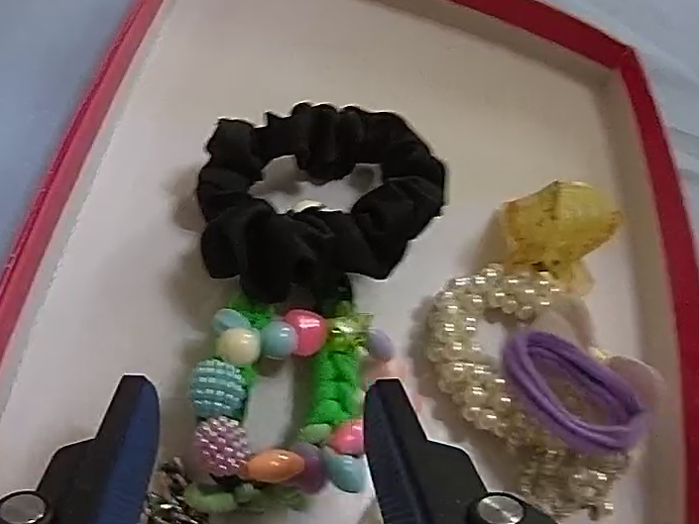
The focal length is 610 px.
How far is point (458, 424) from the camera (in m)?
0.166
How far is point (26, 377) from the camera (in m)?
0.151
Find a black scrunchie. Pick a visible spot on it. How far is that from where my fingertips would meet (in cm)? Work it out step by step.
Where the fingertips would meet: pixel (260, 399), depth ≈ 13.1 cm
Black scrunchie: pixel (275, 252), depth ≈ 15.3 cm
Ahead = object depth - fingertip depth = 15.3 - 13.1 = 2.2 cm
Right of the fingertips ≈ 0.4 cm
Down from the fingertips ≈ -3.2 cm
Straight-line distance = √(ahead² + right² + down²) = √(2.2² + 0.4² + (-3.2)²) = 3.9 cm
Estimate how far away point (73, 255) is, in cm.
17.1
